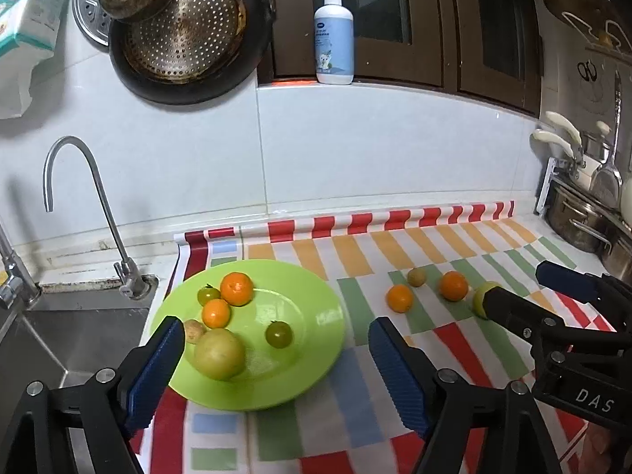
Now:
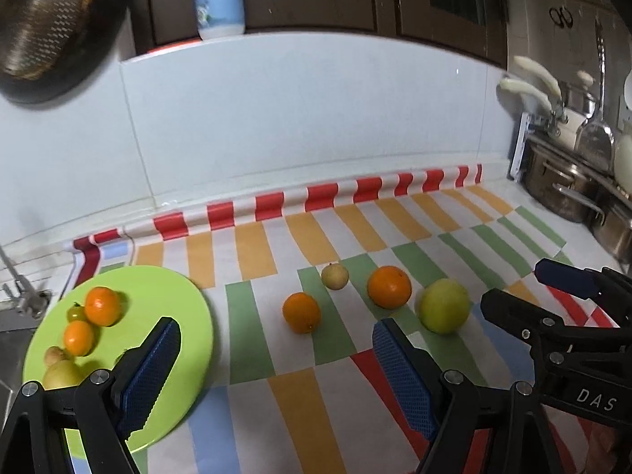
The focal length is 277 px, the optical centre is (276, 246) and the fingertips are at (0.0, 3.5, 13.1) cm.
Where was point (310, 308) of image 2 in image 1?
[407, 294]
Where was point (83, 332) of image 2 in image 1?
[224, 309]
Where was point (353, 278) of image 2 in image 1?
[428, 280]
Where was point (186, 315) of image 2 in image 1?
[314, 299]
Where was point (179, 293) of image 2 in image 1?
[306, 282]
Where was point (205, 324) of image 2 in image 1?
[335, 303]
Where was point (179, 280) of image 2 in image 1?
[305, 273]
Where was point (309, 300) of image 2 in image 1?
[406, 290]
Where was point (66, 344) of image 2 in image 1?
[205, 318]
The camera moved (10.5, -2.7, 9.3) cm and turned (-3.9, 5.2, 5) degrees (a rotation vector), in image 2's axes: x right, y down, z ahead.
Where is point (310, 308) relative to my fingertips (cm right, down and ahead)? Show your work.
Match in image 1: (407, 294)
Lens distortion: too large to triangulate
Depth ≈ 22.7 cm
Right of the camera = (x − centre x) × depth ÷ focal length = (310 − 276) × 22.7 ÷ 277 = 2.8 cm
Down from the camera = (y − centre y) × depth ÷ focal length = (308 − 246) × 22.7 ÷ 277 = 5.1 cm
From the fingertips = (right, down, depth) − fingertips = (2.8, 5.1, 22.7) − (0.0, 3.5, 13.1) = (2.8, 1.6, 9.6) cm
Is that point where the fingertips would close? no
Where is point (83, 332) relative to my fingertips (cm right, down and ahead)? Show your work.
Match in image 1: (224, 309)
Lens distortion: too large to triangulate
Depth ≈ 20.9 cm
Right of the camera ≈ -18.6 cm
Down from the camera ≈ 8.3 cm
From the fingertips = (right, down, depth) − fingertips = (-18.6, 8.3, 20.9) − (0.0, 3.5, 13.1) = (-18.6, 4.8, 7.8) cm
Is that point where the fingertips would close? no
